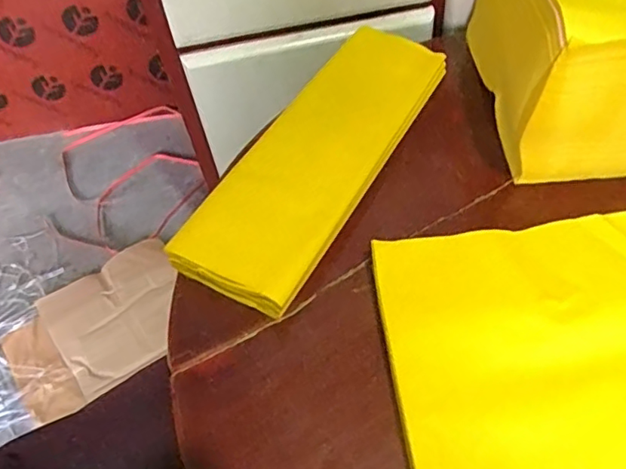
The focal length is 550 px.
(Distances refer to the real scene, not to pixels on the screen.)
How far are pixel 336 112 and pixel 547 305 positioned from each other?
0.887ft

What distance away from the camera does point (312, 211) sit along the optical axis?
1.629 ft

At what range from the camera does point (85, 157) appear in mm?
1335

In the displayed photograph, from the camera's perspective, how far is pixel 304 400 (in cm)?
42.3

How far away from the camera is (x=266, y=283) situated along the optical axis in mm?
450

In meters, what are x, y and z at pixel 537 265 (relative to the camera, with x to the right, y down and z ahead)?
(0.180, 0.024, 0.444)

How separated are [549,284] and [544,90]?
5.95 inches

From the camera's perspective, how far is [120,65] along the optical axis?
130.9 cm

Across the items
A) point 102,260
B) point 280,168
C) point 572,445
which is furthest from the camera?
point 102,260

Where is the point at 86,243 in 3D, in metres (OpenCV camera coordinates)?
(-0.494, 0.019, 1.210)

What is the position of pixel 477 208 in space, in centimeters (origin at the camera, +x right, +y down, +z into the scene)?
(15.6, -2.5, 52.6)

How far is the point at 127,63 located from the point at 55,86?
0.589 ft

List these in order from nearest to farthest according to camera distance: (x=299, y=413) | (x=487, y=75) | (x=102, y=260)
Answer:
(x=299, y=413), (x=487, y=75), (x=102, y=260)

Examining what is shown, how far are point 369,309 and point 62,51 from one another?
1115 mm

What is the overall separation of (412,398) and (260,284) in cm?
14.7

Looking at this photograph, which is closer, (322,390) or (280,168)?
(322,390)

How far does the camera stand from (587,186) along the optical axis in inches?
20.87

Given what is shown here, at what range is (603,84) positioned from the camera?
41.7cm

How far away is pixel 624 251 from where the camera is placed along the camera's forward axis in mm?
445

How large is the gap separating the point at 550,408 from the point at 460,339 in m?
0.075

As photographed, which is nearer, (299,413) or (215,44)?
(299,413)

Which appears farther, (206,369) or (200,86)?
(200,86)

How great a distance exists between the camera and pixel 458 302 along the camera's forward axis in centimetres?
43.4
